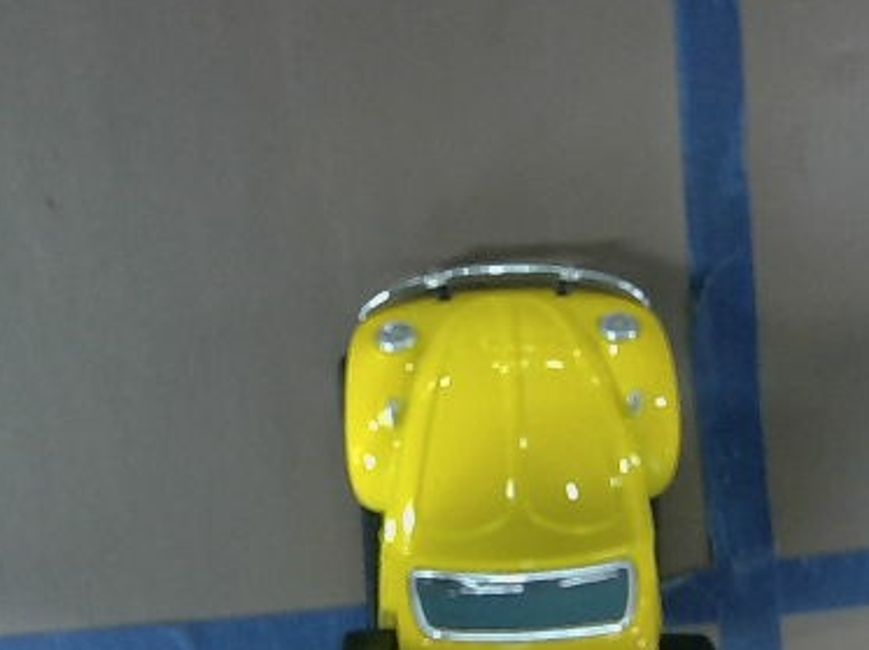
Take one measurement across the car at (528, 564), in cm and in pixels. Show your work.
Actual size ≈ 3.8 cm
Endpoints: (376, 564), (655, 564)
Apparent size = 655 - 376 = 279 px
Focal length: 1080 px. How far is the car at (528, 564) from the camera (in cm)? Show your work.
Distance = focal length · actual size / apparent size = 1080 · 3.8 / 279 = 14.7 cm
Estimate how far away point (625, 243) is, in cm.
16.8
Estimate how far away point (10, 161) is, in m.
0.165
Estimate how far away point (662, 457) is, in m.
0.151
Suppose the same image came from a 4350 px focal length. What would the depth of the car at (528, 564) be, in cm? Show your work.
Distance = focal length · actual size / apparent size = 4350 · 3.8 / 279 = 59.2 cm
